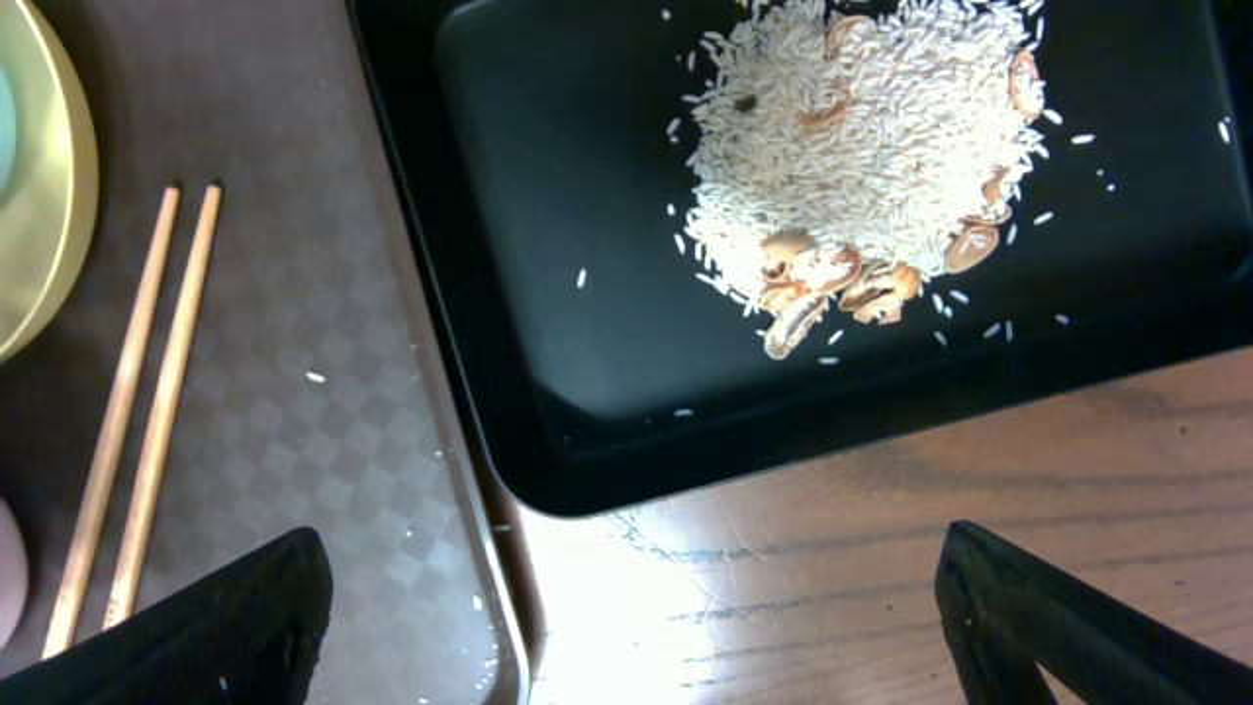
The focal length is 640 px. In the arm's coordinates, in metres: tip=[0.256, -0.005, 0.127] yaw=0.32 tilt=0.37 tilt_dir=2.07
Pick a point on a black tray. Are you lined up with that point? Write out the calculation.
Black tray: pixel (529, 87)
Where the gripper would land: (649, 422)
Offset right in the picture ≈ -0.043 m
Offset up in the picture ≈ 0.119 m
Picture right, in the arm's axes = (cos(yaw), sin(yaw)) = (cos(0.32), sin(0.32)) = (0.949, 0.315)
Picture up, in the arm's axes = (-sin(yaw), cos(yaw)) = (-0.315, 0.949)
Move = offset right · picture right + offset up · picture up = -0.043 · (0.949, 0.315) + 0.119 · (-0.315, 0.949) = (-0.078, 0.099) m
Target = tip + move = (0.256, -0.005) + (-0.078, 0.099) = (0.178, 0.094) m
Distance to move = √((-0.078)² + 0.099²) = 0.126 m
Lined up (within 0.02 m)? 0.126 ≥ 0.02, so no
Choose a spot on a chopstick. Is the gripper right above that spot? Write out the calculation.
Chopstick: pixel (110, 437)
Where the gripper would land: (649, 422)
Offset right in the picture ≈ -0.212 m
Offset up in the picture ≈ -0.010 m
Picture right, in the arm's axes = (cos(yaw), sin(yaw)) = (cos(0.32), sin(0.32)) = (0.949, 0.315)
Picture up, in the arm's axes = (-sin(yaw), cos(yaw)) = (-0.315, 0.949)
Move = offset right · picture right + offset up · picture up = -0.212 · (0.949, 0.315) + (-0.010) · (-0.315, 0.949) = (-0.198, -0.076) m
Target = tip + move = (0.256, -0.005) + (-0.198, -0.076) = (0.058, -0.081) m
Distance to move = √((-0.198)² + (-0.076)²) = 0.212 m
Lined up (within 0.02 m)? 0.212 ≥ 0.02, so no
